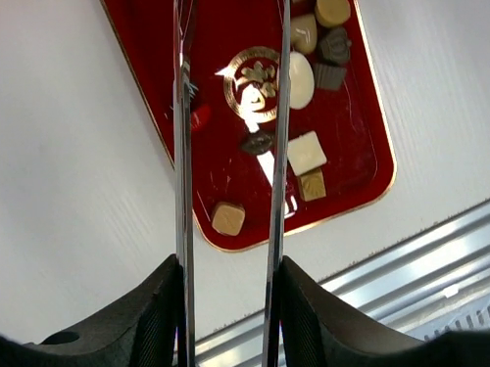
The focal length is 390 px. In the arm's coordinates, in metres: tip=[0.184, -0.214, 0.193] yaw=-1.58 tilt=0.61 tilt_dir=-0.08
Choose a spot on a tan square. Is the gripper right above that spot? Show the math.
Tan square: pixel (228, 216)
Where the gripper would land: (219, 184)
Offset right in the image ≈ 0.007 m
Offset up in the image ≈ -0.025 m
Image right, in the arm's axes = (cos(yaw), sin(yaw)) = (cos(-1.58), sin(-1.58)) = (-0.009, -1.000)
Image up, in the arm's axes = (-sin(yaw), cos(yaw)) = (1.000, -0.009)
Move = offset right × image right + offset up × image up = 0.007 × (-0.009, -1.000) + (-0.025) × (1.000, -0.009) = (-0.025, -0.007) m
New position = tip + move = (0.184, -0.214) + (-0.025, -0.007) = (0.159, -0.221) m
Distance to move = √((-0.025)² + (-0.007)²) = 0.026 m
Lined up (within 0.02 m)? 0.026 ≥ 0.02, so no
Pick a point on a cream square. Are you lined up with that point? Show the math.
Cream square: pixel (307, 156)
Where the gripper would land: (219, 184)
Offset right in the image ≈ 0.068 m
Offset up in the image ≈ 0.027 m
Image right, in the arm's axes = (cos(yaw), sin(yaw)) = (cos(-1.58), sin(-1.58)) = (-0.009, -1.000)
Image up, in the arm's axes = (-sin(yaw), cos(yaw)) = (1.000, -0.009)
Move = offset right × image right + offset up × image up = 0.068 × (-0.009, -1.000) + 0.027 × (1.000, -0.009) = (0.026, -0.068) m
New position = tip + move = (0.184, -0.214) + (0.026, -0.068) = (0.210, -0.282) m
Distance to move = √(0.026² + (-0.068)²) = 0.073 m
Lined up (within 0.02 m)? 0.073 ≥ 0.02, so no
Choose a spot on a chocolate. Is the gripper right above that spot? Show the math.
Chocolate: pixel (328, 75)
Where the gripper would land: (219, 184)
Offset right in the image ≈ 0.080 m
Offset up in the image ≈ 0.086 m
Image right, in the arm's axes = (cos(yaw), sin(yaw)) = (cos(-1.58), sin(-1.58)) = (-0.009, -1.000)
Image up, in the arm's axes = (-sin(yaw), cos(yaw)) = (1.000, -0.009)
Move = offset right × image right + offset up × image up = 0.080 × (-0.009, -1.000) + 0.086 × (1.000, -0.009) = (0.085, -0.081) m
New position = tip + move = (0.184, -0.214) + (0.085, -0.081) = (0.269, -0.295) m
Distance to move = √(0.085² + (-0.081)²) = 0.117 m
Lined up (within 0.02 m)? 0.117 ≥ 0.02, so no
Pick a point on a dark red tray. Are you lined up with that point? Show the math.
Dark red tray: pixel (237, 16)
Where the gripper would land: (219, 184)
Offset right in the image ≈ 0.014 m
Offset up in the image ≈ 0.128 m
Image right, in the arm's axes = (cos(yaw), sin(yaw)) = (cos(-1.58), sin(-1.58)) = (-0.009, -1.000)
Image up, in the arm's axes = (-sin(yaw), cos(yaw)) = (1.000, -0.009)
Move = offset right × image right + offset up × image up = 0.014 × (-0.009, -1.000) + 0.128 × (1.000, -0.009) = (0.128, -0.015) m
New position = tip + move = (0.184, -0.214) + (0.128, -0.015) = (0.312, -0.229) m
Distance to move = √(0.128² + (-0.015)²) = 0.129 m
Lined up (within 0.02 m)? 0.129 ≥ 0.02, so no
